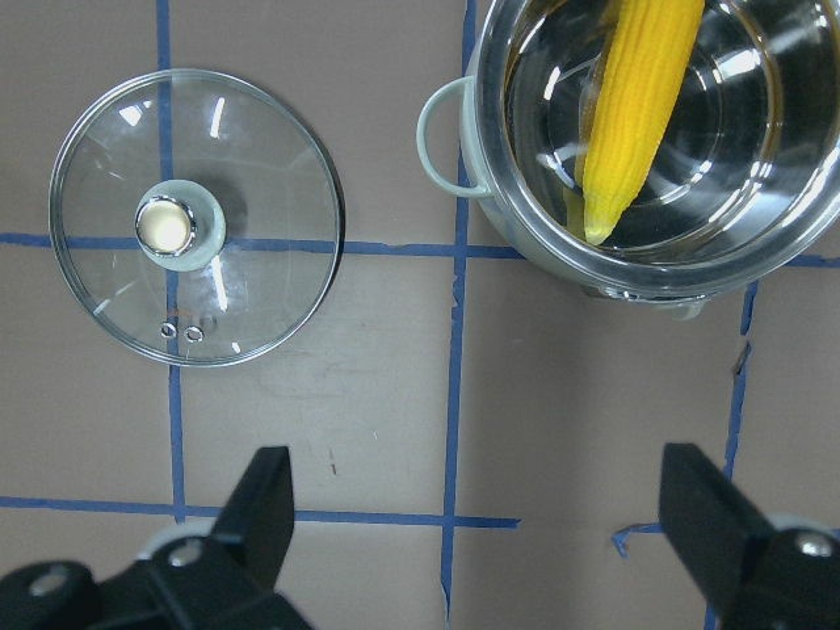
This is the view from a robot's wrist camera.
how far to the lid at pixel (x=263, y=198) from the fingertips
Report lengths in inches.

~15.4 in.

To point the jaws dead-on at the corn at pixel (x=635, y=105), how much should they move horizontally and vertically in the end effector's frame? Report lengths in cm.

11.5 cm right, then 12.0 cm up.

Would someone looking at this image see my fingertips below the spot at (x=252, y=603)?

No.

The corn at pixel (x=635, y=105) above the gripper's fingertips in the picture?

Yes.

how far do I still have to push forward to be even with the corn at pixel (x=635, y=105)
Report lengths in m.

~0.270 m.

